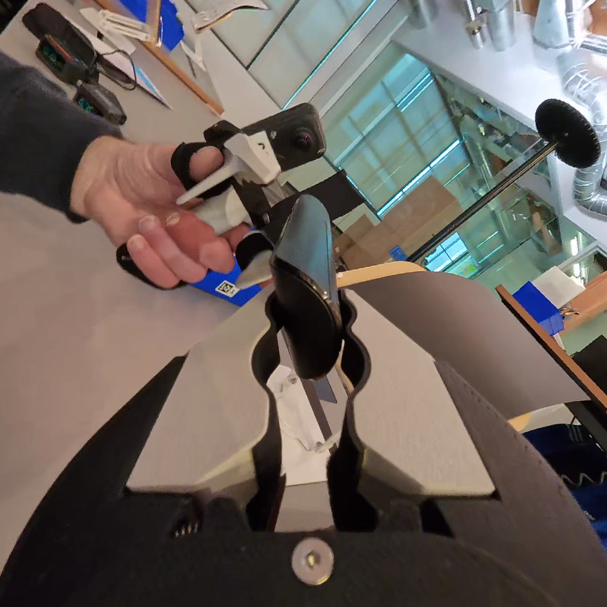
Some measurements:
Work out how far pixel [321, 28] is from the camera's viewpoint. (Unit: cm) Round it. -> 483
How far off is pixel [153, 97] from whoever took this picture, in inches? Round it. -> 49
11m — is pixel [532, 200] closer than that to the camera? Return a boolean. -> true
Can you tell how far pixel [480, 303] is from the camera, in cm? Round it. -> 64
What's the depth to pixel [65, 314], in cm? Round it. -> 40
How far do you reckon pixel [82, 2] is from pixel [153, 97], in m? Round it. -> 0.50
